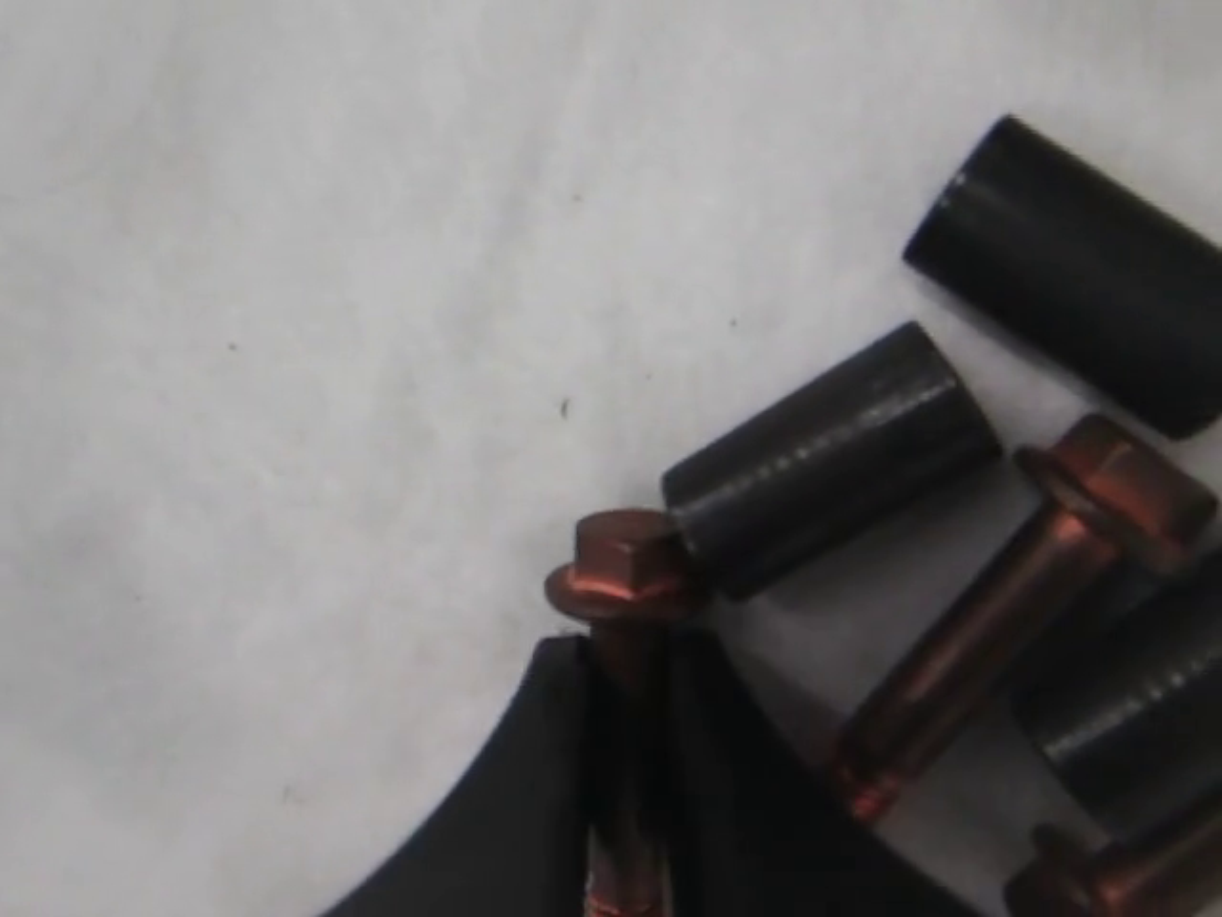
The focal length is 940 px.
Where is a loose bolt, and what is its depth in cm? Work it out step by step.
Position in the image: (1012, 610)
Endpoints: (855, 713), (1163, 456)
Size in pixels = sqrt((1163 - 855)^2 + (713 - 456)^2) = 401 px
Actual size ≈ 4.2 cm
Depth = focal length * actual size / size in pixels = 940 * 4.2 / 401 = 9.8 cm
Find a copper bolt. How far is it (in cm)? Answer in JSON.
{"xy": [613, 568], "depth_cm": 10.3}
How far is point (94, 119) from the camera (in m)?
0.132
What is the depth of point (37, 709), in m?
0.144
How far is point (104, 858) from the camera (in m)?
0.144
